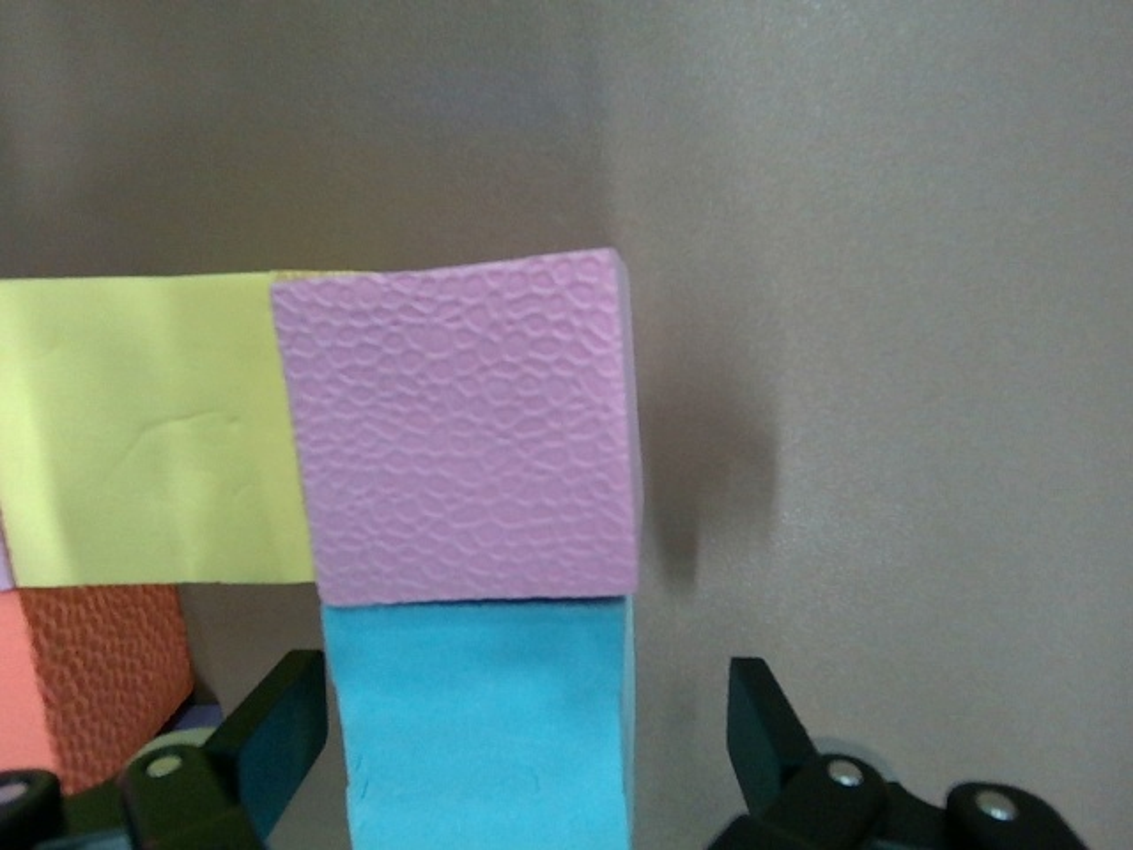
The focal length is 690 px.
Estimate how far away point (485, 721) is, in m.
0.129
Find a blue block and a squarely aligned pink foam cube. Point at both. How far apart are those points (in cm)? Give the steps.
Blue block: pixel (485, 709), depth ≈ 12.9 cm
Squarely aligned pink foam cube: pixel (466, 417), depth ≈ 11.5 cm
Gap across the image ≈ 5.5 cm
Depth gap = 12.9 - 11.5 = 1.4 cm
Straight-line distance = √(gap across the image² + depth gap²) = √(5.5² + 1.4²) = 5.7 cm
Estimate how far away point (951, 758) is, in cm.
18.8
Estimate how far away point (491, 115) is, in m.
0.165
